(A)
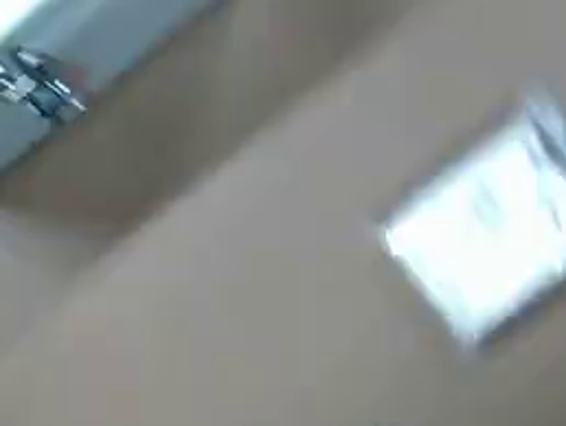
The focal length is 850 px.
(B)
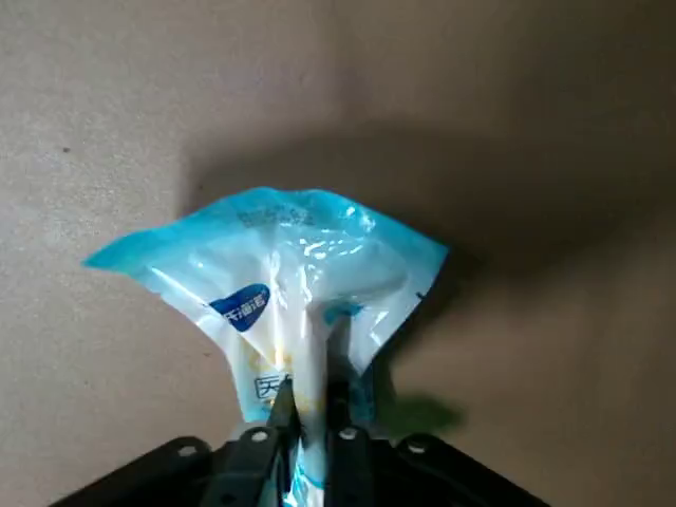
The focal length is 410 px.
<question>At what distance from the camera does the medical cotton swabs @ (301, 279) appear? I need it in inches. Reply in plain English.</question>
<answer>Estimated at 4.7 inches.</answer>
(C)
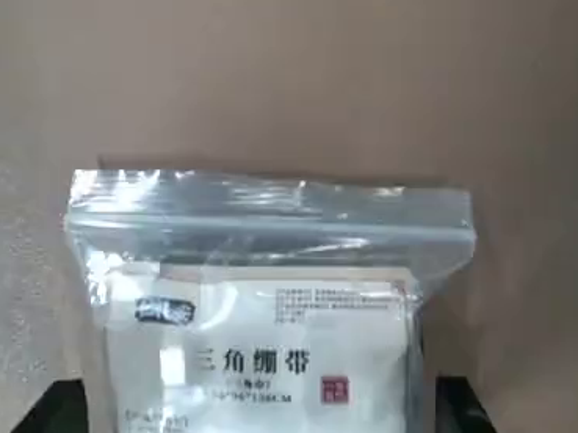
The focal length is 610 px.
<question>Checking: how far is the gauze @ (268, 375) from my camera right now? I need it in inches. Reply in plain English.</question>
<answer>Approximately 5.5 inches.</answer>
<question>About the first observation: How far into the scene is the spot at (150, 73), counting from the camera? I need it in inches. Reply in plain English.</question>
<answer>It's about 20.6 inches away.</answer>
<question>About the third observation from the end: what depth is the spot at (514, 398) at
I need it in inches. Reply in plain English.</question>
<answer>The camera is 19.5 inches from the spot at (514, 398).</answer>
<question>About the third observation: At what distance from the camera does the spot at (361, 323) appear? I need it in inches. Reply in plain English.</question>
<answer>The spot at (361, 323) sits about 5.3 inches away.</answer>
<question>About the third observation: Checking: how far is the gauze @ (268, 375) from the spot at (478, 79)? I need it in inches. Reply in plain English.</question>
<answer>It's about 3.2 inches.</answer>
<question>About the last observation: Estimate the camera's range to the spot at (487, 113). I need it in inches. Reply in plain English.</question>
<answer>Roughly 5.4 inches.</answer>
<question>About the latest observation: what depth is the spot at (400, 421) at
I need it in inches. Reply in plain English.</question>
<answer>5.6 inches.</answer>
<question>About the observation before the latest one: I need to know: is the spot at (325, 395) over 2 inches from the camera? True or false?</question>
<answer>true</answer>
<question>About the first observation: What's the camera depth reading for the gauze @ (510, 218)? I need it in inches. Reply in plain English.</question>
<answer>Somewhere near 18.9 inches.</answer>
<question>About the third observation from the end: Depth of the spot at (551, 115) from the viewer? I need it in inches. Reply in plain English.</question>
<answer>It's roughly 18.9 inches from the lens.</answer>
